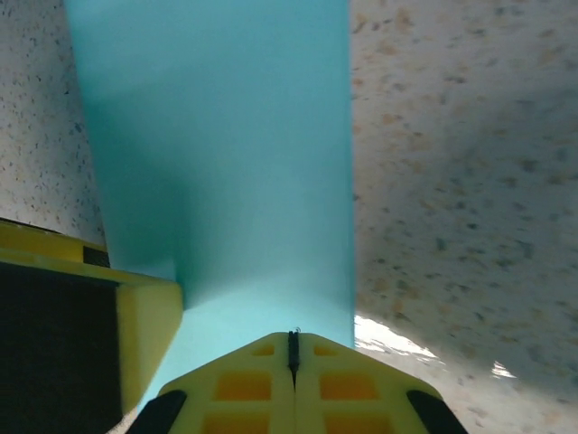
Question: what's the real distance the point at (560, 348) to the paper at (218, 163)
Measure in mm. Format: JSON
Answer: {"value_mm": 109}

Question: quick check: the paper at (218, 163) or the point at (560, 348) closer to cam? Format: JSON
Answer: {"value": "point at (560, 348)"}

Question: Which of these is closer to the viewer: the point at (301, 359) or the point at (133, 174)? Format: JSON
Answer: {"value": "point at (301, 359)"}

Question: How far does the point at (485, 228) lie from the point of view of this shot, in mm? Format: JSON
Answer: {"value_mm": 86}

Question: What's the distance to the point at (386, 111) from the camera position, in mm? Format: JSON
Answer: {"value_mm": 92}

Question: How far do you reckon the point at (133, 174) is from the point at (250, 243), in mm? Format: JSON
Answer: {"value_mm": 61}

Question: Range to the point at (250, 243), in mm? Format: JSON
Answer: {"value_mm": 122}

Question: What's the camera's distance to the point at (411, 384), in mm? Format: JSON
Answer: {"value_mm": 65}

